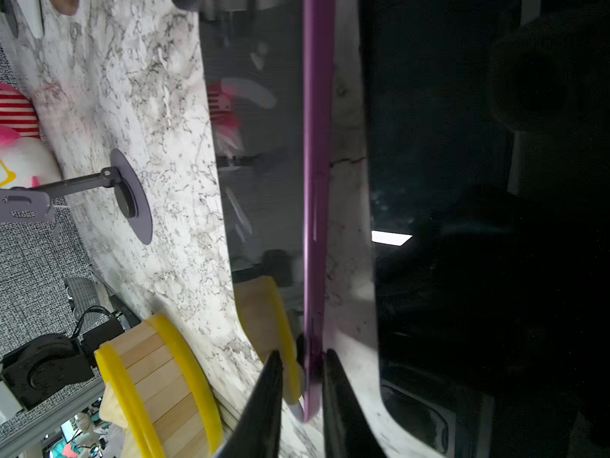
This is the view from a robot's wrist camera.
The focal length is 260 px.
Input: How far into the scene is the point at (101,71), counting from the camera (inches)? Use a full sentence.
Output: In this image, the depth of the point at (101,71) is roughly 7.3 inches.
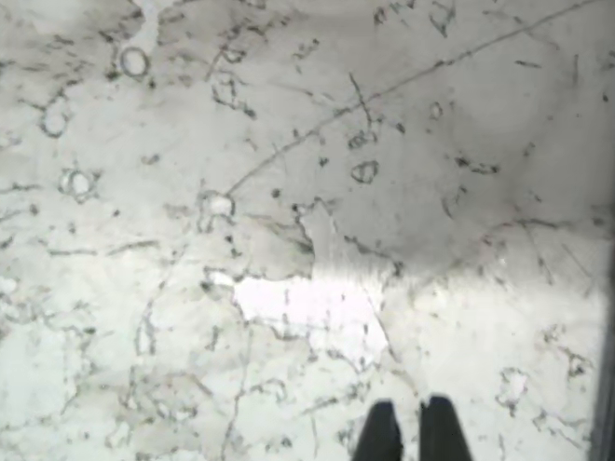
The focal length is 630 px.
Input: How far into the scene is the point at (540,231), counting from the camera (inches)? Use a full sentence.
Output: In this image, the depth of the point at (540,231) is roughly 4.9 inches.
